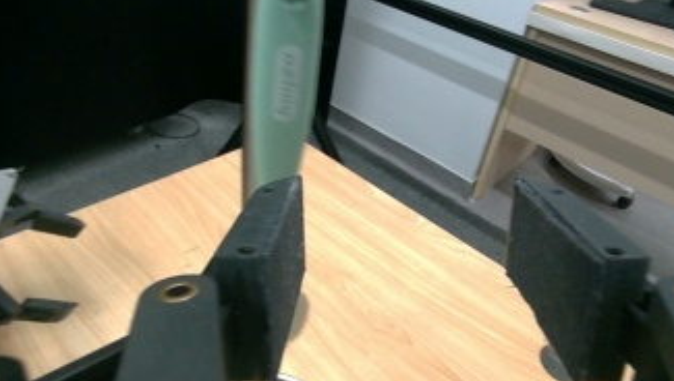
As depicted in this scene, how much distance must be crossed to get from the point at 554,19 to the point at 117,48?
54.14 inches

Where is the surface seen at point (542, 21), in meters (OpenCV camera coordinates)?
(0.610, -0.502, 1.285)

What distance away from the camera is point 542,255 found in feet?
0.28

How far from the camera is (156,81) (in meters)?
1.68

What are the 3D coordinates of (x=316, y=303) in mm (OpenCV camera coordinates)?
(-22, 128, 517)

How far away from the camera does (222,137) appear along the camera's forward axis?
6.022 feet

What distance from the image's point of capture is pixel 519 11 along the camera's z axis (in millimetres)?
1316

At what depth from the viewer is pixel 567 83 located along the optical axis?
4.403 feet

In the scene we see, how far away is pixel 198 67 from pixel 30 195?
72.0 centimetres

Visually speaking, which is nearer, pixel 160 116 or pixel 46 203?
pixel 46 203

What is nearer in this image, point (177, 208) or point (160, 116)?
point (177, 208)

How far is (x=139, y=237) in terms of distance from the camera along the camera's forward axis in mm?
572

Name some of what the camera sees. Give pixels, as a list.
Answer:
- handle [283,67]

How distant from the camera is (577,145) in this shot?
1.39 metres

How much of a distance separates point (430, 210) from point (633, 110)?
729 mm

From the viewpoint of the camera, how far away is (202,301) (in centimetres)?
6.5

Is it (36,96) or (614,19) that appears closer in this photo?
(614,19)

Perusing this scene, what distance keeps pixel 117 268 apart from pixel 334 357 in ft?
0.88
